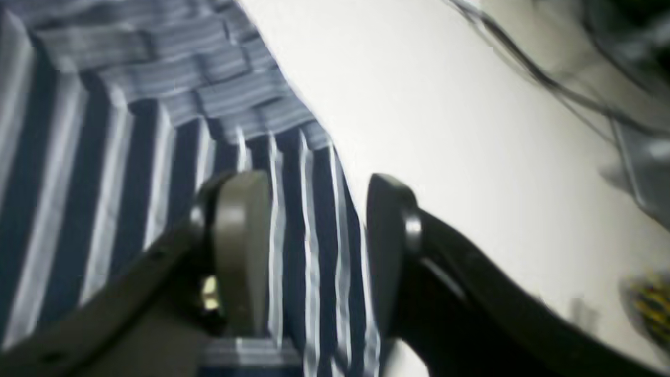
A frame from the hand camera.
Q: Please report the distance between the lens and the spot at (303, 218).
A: It's about 306 mm away.
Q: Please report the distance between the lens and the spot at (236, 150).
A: It's about 304 mm away.
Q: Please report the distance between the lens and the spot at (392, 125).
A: It's about 428 mm away.
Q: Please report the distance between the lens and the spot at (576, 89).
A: It's about 785 mm away.
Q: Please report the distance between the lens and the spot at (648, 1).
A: It's about 1202 mm away.
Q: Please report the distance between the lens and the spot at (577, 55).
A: It's about 861 mm away.
